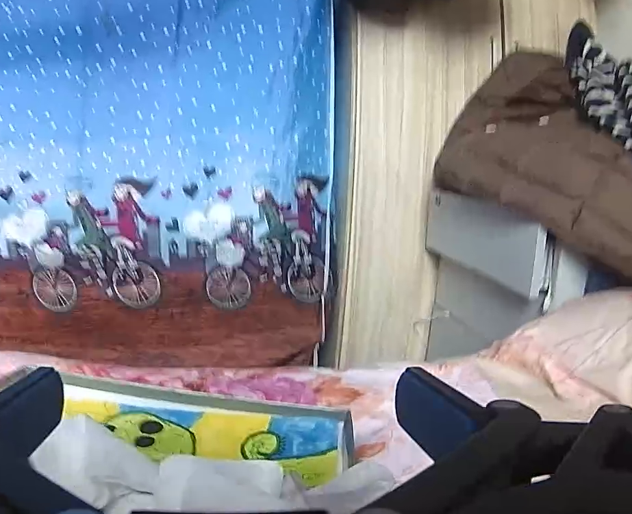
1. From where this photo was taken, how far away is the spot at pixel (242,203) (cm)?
102.1 cm
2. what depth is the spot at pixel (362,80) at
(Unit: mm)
1044 mm
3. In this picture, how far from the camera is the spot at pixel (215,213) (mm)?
1006 mm
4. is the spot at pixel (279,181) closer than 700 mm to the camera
no
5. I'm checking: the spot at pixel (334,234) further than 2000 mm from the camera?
no
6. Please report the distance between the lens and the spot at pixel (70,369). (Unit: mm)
510 mm
